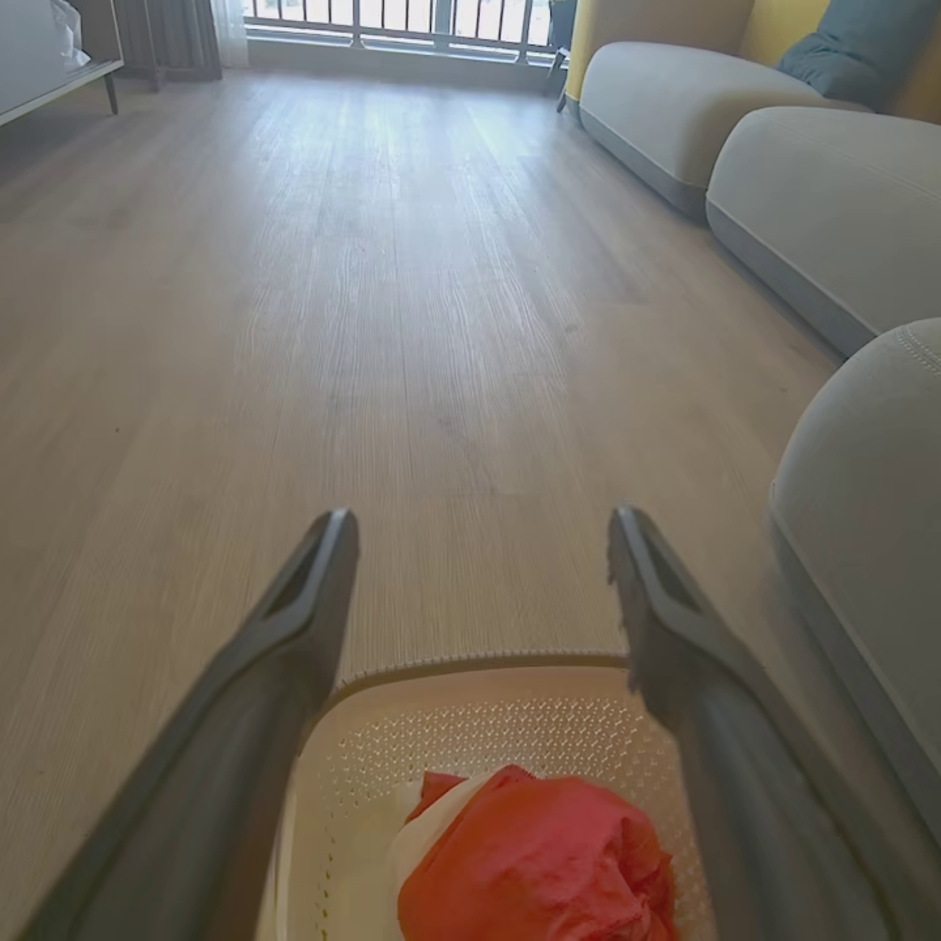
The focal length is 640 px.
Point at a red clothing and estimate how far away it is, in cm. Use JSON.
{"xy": [543, 867], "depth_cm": 37.7}
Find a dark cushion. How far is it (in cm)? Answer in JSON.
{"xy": [851, 56], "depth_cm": 169.9}
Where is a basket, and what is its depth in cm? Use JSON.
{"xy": [554, 720], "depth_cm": 50.5}
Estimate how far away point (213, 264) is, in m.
1.302
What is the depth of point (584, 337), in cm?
121.5
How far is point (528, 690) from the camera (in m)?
0.485
